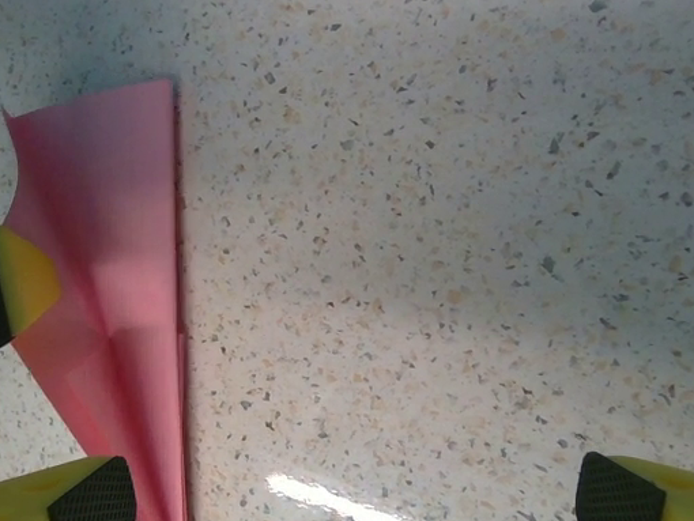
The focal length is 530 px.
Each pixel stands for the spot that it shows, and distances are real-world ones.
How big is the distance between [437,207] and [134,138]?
0.426ft

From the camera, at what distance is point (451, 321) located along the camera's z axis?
15.3 centimetres

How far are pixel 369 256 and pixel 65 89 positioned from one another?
16.7cm

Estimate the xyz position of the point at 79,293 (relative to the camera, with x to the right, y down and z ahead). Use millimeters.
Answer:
(-110, 13, 217)

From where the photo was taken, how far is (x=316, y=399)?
0.564 feet

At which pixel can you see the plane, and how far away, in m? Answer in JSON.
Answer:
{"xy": [116, 348], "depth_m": 0.212}

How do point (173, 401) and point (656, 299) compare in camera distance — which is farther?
point (173, 401)

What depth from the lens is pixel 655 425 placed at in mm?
128

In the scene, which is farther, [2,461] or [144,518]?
[2,461]

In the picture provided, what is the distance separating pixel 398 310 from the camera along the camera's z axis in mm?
160

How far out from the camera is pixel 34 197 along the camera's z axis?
23.2cm

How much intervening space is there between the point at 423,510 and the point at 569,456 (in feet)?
0.15

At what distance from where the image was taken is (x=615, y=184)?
0.14 meters

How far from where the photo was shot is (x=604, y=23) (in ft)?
0.45

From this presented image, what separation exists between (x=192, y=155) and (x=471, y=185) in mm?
107

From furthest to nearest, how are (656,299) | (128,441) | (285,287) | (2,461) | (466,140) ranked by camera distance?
(2,461) > (128,441) > (285,287) > (466,140) > (656,299)

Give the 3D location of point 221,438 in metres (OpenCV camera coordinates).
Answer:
(-0.045, 0.064, 0.189)

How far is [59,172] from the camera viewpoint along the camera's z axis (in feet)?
0.75
